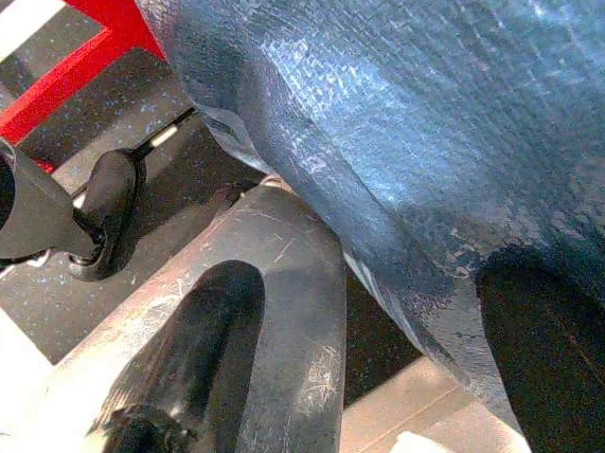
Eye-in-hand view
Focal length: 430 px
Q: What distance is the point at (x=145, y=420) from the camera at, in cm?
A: Around 5.6 cm.
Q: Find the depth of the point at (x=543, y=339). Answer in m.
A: Around 0.073 m.
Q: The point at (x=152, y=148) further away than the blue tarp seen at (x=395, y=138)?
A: Yes.
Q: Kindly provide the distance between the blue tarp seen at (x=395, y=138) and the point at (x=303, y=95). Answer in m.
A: Around 0.026 m.
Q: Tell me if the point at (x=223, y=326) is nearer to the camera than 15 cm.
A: Yes.
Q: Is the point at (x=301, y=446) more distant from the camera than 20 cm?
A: No.
